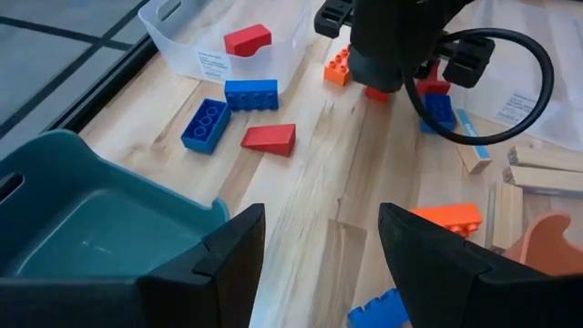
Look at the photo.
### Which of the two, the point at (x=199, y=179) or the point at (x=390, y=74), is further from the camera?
The point at (x=199, y=179), I'd say.

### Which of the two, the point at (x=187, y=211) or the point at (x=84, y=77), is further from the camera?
The point at (x=84, y=77), I'd say.

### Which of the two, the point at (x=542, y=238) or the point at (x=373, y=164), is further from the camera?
The point at (x=373, y=164), I'd say.

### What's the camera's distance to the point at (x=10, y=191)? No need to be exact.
Close to 25 centimetres.

